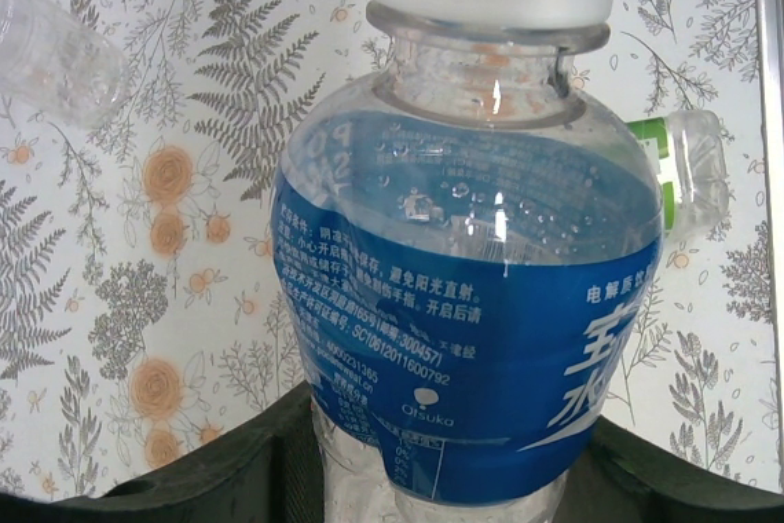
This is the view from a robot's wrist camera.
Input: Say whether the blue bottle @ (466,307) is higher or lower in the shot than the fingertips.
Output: higher
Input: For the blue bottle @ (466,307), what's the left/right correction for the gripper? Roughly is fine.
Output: right: 4 millimeters
